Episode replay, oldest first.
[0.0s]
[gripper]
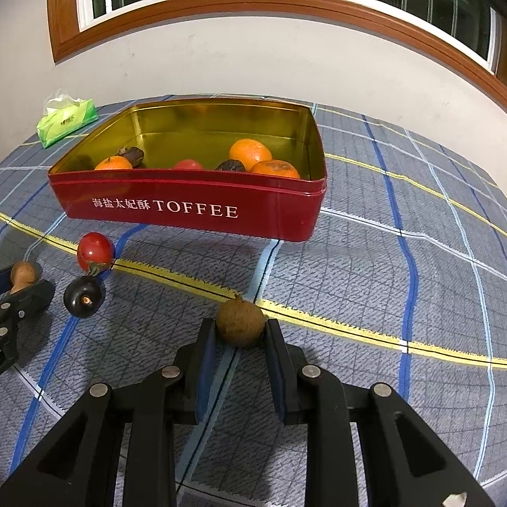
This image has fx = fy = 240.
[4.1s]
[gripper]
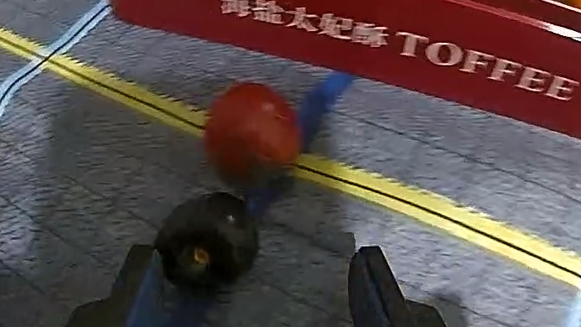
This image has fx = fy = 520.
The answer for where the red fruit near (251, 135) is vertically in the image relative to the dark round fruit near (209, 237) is up.
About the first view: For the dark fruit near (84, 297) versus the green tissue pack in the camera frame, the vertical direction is down.
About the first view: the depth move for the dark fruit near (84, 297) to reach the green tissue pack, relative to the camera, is farther
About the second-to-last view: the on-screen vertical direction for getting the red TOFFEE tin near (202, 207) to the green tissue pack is up
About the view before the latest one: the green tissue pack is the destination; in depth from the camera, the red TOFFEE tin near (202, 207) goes farther
